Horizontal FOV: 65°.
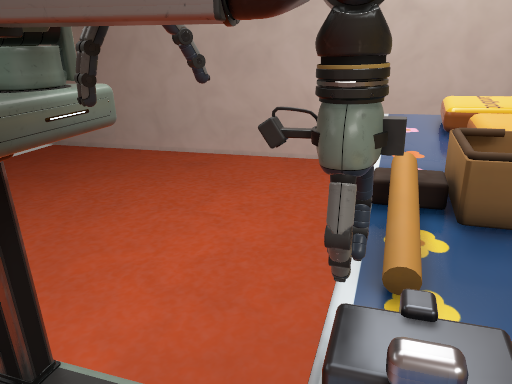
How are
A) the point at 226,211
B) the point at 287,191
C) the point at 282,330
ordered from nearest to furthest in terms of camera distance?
1. the point at 282,330
2. the point at 226,211
3. the point at 287,191

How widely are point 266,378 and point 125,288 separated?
0.88 m

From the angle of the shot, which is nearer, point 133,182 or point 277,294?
point 277,294

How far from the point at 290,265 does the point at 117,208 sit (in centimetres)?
148.2

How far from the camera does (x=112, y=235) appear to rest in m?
2.51

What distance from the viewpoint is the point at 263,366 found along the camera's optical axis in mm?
1437

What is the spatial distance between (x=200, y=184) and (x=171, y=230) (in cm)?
90.5

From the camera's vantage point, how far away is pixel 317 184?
129.88 inches

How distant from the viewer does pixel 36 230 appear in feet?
8.58

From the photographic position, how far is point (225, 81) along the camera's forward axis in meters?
4.08

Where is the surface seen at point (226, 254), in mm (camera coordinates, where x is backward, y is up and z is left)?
(-2228, -346, 163)

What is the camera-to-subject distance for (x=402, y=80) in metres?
3.55

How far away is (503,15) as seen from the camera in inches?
124.48

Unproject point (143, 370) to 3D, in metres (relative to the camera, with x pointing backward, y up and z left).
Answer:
(-1.438, -0.638, 0.402)

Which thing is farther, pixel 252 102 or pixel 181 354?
pixel 252 102

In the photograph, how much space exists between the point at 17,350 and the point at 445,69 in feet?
11.69

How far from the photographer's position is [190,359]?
148.2 cm

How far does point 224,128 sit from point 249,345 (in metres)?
3.00

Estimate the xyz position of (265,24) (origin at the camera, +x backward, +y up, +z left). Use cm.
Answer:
(-376.7, 156.7, -8.9)

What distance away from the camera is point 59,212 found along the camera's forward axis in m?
2.90

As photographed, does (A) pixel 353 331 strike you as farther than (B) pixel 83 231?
No

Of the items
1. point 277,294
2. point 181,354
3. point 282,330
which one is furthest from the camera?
point 277,294

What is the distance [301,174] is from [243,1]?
10.785 ft
